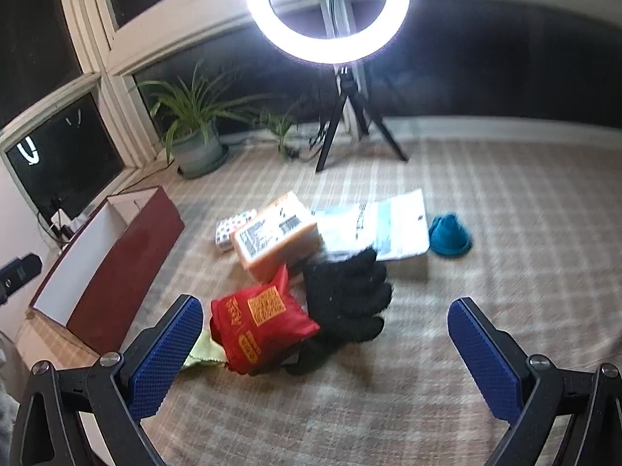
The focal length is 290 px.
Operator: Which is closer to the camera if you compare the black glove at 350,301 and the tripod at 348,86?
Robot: black glove
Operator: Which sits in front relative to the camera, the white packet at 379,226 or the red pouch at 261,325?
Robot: red pouch
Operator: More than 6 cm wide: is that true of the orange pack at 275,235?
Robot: Yes.
